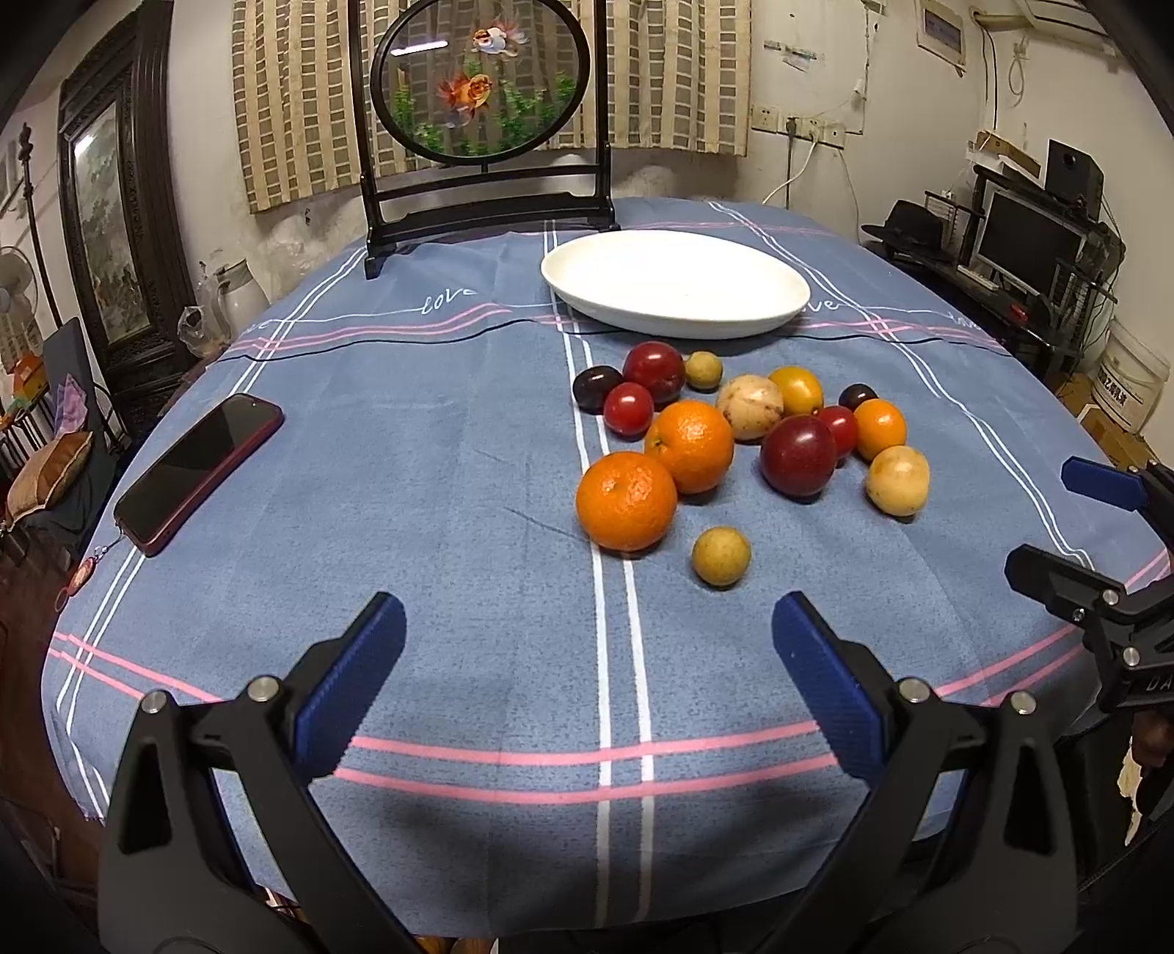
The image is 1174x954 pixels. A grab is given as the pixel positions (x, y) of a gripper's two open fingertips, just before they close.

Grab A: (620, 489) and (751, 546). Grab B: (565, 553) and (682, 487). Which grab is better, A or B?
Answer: B

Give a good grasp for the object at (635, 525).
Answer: [[554, 512], [696, 520]]

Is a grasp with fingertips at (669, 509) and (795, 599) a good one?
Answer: No

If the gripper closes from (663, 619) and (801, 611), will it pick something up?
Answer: No

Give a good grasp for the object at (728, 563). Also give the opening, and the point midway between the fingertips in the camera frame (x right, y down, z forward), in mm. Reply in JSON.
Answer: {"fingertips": [[655, 574], [776, 556]], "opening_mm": 57, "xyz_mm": [57, 43, 186]}

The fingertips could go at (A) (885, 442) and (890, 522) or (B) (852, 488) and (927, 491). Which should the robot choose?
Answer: B

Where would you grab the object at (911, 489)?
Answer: [[851, 465], [934, 522]]

